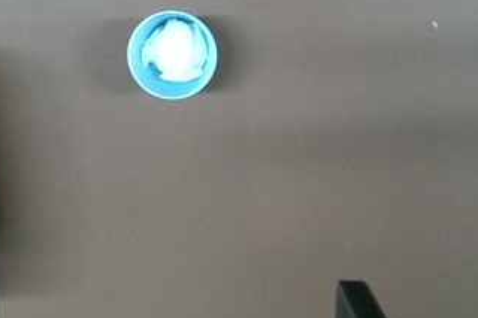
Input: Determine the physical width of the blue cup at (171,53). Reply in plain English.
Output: In reality, the blue cup at (171,53) is 8 cm wide.
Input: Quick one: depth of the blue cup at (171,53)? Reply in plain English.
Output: The blue cup at (171,53) appears at a camera distance of 54 cm.
